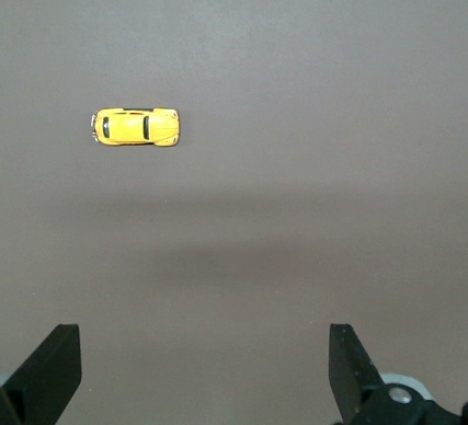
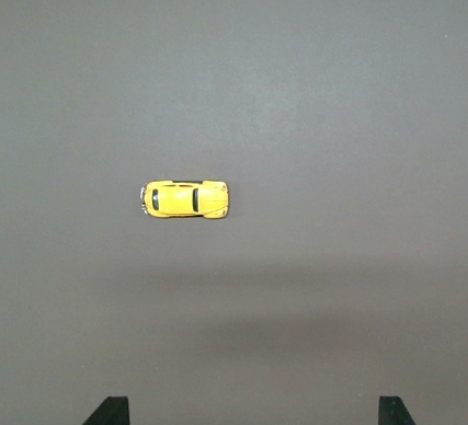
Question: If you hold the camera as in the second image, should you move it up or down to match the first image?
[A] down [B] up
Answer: [A] down

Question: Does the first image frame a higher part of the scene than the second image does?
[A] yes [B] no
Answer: [B] no

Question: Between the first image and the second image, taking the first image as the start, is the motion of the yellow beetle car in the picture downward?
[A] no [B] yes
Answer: [B] yes

